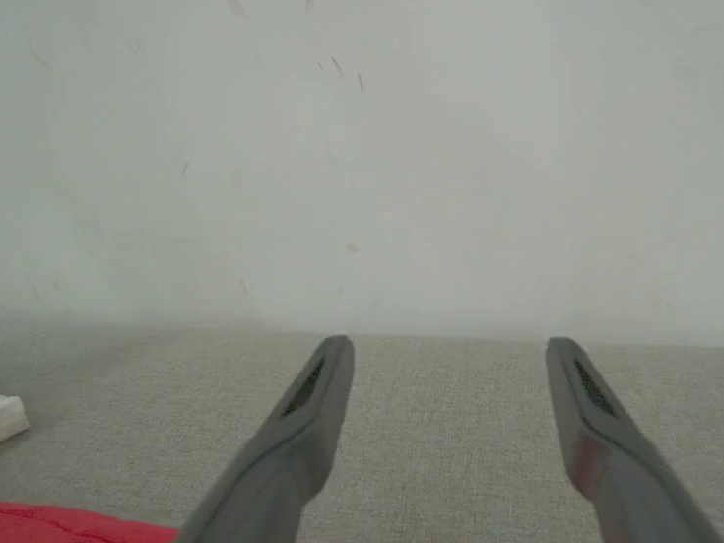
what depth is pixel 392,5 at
15.5 in
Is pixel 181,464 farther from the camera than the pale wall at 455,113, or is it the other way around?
The pale wall at 455,113
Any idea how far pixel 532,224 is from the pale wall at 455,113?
4.9 in
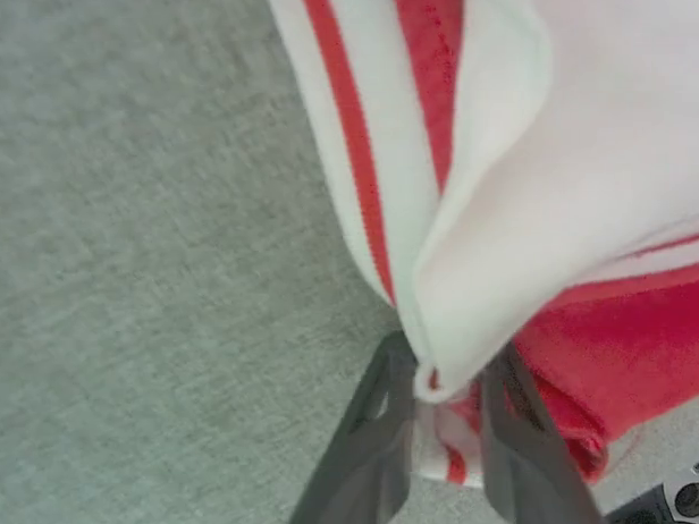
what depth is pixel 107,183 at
4.2 in
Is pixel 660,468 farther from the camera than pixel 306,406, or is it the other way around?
Pixel 660,468
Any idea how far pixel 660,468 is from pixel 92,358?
5.7 in
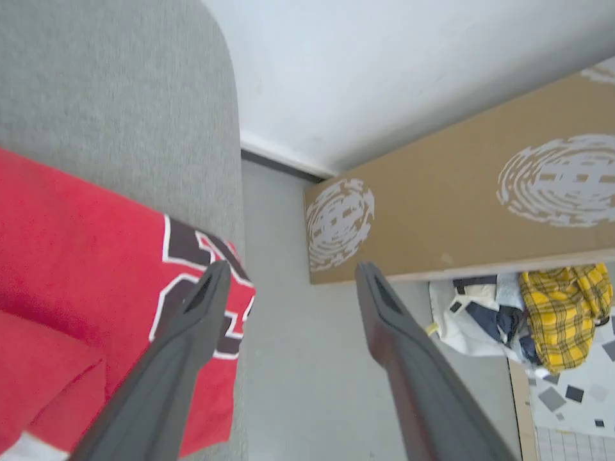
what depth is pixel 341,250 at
24.4 in
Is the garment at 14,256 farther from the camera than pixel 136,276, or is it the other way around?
Pixel 136,276
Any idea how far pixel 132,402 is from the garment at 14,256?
5.1 in
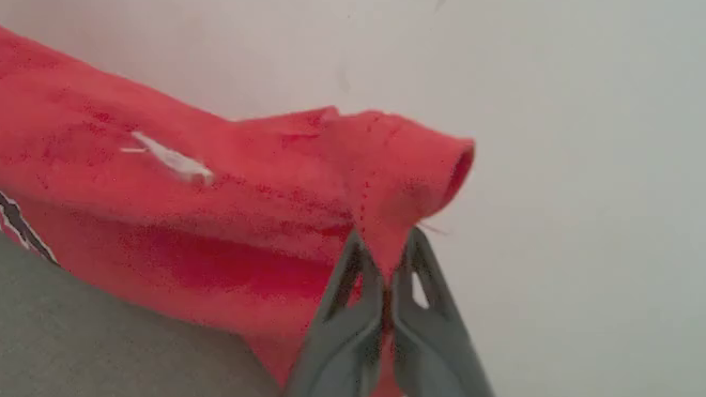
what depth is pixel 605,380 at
12.1 in
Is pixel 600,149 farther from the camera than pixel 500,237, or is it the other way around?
Pixel 500,237
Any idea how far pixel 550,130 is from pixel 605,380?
6.5 in
